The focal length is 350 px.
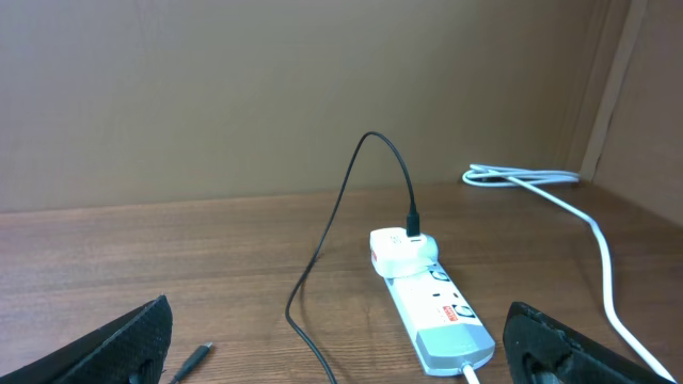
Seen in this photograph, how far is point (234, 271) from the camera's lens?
0.426m

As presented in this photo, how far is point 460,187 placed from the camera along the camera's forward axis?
64.1 cm

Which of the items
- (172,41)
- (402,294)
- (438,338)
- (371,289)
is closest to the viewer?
(438,338)

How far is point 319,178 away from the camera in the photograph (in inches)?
25.10

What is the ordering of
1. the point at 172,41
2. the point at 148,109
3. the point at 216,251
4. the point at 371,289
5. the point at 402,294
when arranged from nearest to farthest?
the point at 402,294, the point at 371,289, the point at 216,251, the point at 172,41, the point at 148,109

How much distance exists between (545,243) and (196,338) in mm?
443

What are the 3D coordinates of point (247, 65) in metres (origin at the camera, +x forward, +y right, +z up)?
(0.547, -0.144, 0.199)

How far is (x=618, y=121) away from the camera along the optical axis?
23.02 inches

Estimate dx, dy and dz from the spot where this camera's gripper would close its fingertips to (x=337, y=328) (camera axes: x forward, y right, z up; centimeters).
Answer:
(24.5, 0.0, -10.0)

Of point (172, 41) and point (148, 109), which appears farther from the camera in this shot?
point (148, 109)

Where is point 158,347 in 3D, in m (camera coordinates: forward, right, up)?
(0.089, -0.046, -0.040)

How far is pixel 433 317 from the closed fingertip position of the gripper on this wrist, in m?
0.250

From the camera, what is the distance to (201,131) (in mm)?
580

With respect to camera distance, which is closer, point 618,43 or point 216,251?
point 216,251

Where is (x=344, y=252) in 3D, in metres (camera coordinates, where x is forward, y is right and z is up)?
(0.459, 0.008, -0.081)

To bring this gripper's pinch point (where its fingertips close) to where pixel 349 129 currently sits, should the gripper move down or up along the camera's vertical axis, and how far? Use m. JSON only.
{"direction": "up", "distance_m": 0.143}

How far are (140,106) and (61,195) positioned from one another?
0.223 m

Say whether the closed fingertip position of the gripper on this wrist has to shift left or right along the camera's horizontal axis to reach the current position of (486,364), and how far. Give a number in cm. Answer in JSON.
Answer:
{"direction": "right", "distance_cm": 12.8}

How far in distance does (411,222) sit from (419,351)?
5.12 inches

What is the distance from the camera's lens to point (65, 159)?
1.884 feet

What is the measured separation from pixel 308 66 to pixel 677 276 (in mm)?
554

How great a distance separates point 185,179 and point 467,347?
520mm

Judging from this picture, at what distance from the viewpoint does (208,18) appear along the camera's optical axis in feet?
1.688

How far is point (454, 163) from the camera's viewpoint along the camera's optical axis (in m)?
0.655

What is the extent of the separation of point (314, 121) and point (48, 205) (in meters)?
0.490

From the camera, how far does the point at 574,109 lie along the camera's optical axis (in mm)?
635
